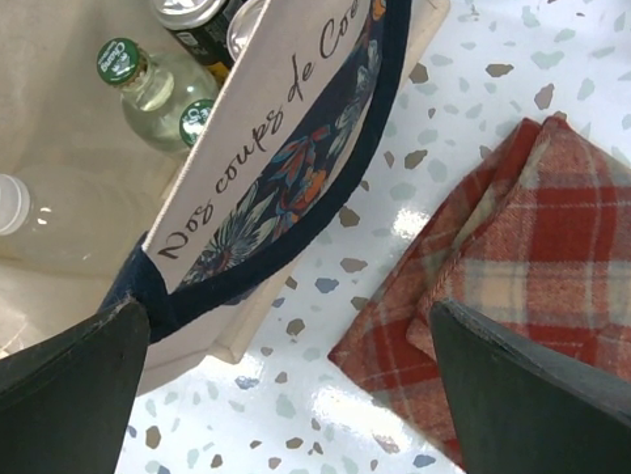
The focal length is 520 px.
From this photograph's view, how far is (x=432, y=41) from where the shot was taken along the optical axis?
1.370 ft

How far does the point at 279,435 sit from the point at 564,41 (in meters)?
0.375

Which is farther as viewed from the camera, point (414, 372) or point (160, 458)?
point (160, 458)

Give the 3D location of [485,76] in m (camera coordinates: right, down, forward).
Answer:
(0.131, -0.124, 0.406)

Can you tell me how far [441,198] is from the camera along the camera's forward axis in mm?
402

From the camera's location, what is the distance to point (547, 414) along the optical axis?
0.083 m

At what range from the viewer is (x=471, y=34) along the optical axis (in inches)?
16.22

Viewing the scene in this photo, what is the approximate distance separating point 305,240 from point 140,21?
0.205 meters

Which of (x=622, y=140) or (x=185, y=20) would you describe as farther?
(x=622, y=140)

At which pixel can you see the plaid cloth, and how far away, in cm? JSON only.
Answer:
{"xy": [570, 266], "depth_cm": 34.5}

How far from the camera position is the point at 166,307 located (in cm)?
18.6

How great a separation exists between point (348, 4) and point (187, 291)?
0.465 feet

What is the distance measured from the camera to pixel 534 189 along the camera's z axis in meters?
0.336

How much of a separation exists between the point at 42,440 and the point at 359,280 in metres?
0.333

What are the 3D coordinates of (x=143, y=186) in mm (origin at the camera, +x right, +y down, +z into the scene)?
(-145, -42, 427)

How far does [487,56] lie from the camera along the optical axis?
1.336 feet

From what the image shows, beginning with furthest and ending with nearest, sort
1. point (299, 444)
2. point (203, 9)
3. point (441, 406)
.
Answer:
point (299, 444)
point (441, 406)
point (203, 9)

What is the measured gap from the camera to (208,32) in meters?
0.309
